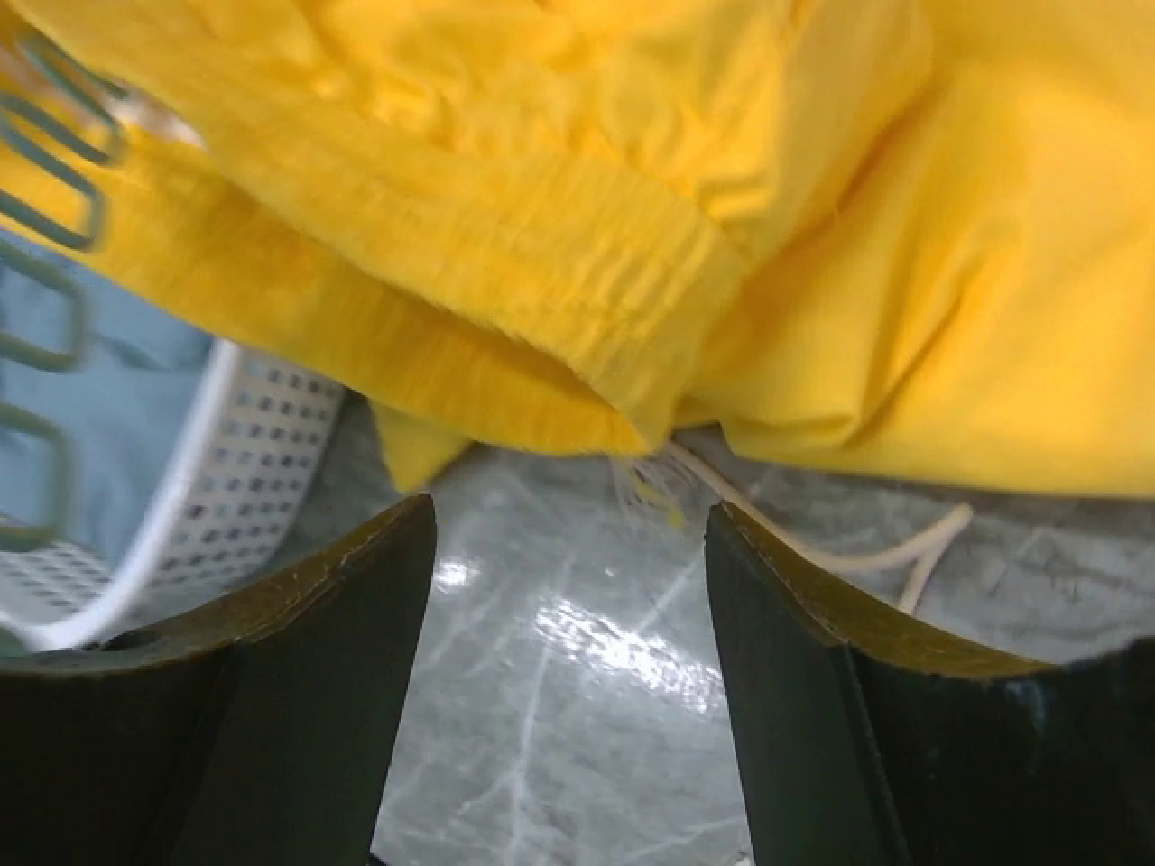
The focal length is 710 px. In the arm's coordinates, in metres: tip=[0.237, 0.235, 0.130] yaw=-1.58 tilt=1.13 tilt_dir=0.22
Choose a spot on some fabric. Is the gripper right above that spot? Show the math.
Fabric: pixel (840, 230)
Spot straight below the gripper: (721, 541)
Offset right in the picture ≈ 0.052 m
Offset up in the picture ≈ 0.083 m
Picture right, in the arm's axes = (cos(yaw), sin(yaw)) = (cos(-1.58), sin(-1.58)) = (-0.009, -1.000)
Picture up, in the arm's axes = (-sin(yaw), cos(yaw)) = (1.000, -0.009)
Move = offset right · picture right + offset up · picture up = 0.052 · (-0.009, -1.000) + 0.083 · (1.000, -0.009) = (0.083, -0.053) m
Target = tip + move = (0.237, 0.235) + (0.083, -0.053) = (0.320, 0.182) m
Distance to move = √(0.083² + (-0.053)²) = 0.098 m
Lined up (within 0.02 m)? 0.098 ≥ 0.02, so no
